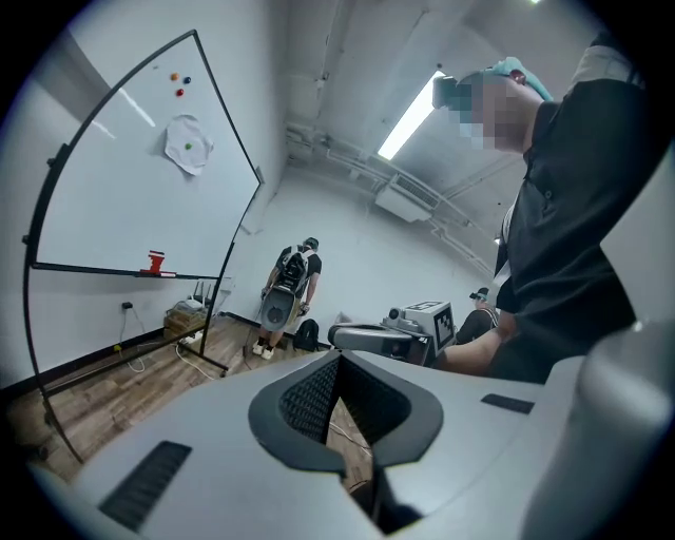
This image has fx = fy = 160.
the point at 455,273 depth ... 3.51 m.
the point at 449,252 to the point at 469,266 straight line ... 0.90 m.
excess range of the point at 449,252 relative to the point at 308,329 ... 0.72 m.
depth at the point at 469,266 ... 3.62 m.
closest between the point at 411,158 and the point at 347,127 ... The point at 347,127.
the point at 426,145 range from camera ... 1.62 m.
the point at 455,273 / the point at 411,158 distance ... 3.01 m.
